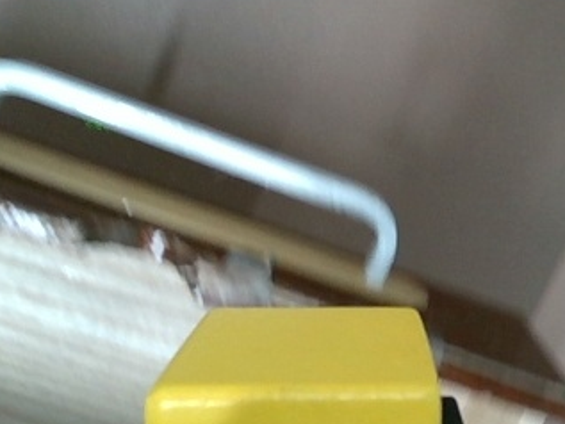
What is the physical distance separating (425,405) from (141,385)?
0.230m

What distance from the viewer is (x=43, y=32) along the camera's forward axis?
1.308 ft

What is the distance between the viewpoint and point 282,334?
150 millimetres

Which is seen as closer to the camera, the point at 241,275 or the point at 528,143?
the point at 241,275

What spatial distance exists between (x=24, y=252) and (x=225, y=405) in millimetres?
212

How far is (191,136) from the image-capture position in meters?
0.262

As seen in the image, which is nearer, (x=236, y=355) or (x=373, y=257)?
(x=236, y=355)

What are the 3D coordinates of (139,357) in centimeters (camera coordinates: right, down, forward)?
(-6.3, 6.5, 32.1)

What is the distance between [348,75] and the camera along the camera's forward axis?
0.394 meters

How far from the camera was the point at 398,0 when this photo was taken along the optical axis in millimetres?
378

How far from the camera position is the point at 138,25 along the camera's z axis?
39.4 cm

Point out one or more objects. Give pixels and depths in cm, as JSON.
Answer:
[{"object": "handle", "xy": [184, 138], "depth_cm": 26.2}]

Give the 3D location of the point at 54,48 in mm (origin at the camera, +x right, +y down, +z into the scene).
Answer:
(-128, -92, 401)

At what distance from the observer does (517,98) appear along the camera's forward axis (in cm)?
39.0

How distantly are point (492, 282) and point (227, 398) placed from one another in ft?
1.109

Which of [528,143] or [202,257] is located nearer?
[202,257]

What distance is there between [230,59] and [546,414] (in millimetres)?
255

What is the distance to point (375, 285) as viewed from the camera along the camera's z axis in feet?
0.890
